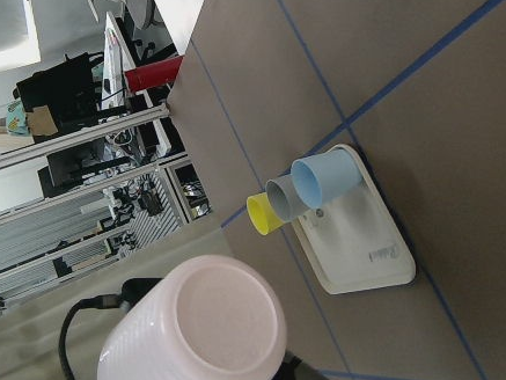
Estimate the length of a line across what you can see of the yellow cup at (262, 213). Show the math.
Real size ≈ 8.0 cm
Endpoints: (251, 195), (272, 230)
Apparent size = √((272 − 251)² + (230 − 195)²) = 41 px
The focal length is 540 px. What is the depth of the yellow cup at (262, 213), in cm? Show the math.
Depth = focal length × real size ÷ apparent size = 540 × 8.0 ÷ 41 = 105.4 cm
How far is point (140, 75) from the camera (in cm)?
146.9
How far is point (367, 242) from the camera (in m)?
0.845
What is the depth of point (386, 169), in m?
0.745
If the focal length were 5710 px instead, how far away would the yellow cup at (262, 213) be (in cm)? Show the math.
Depth = focal length × real size ÷ apparent size = 5710 × 8.0 ÷ 41 = 1114.1 cm
